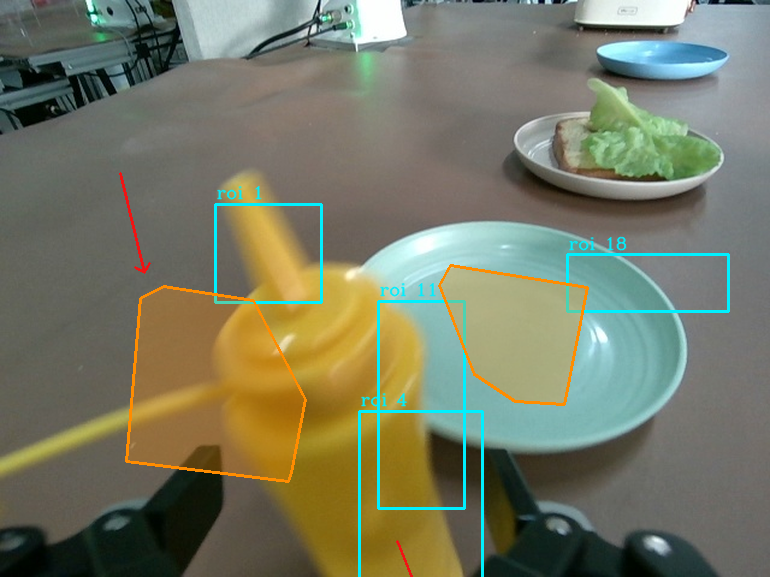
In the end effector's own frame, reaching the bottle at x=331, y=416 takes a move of 1 millimeter to the left, 42 millimeters up and 64 millimeters back.
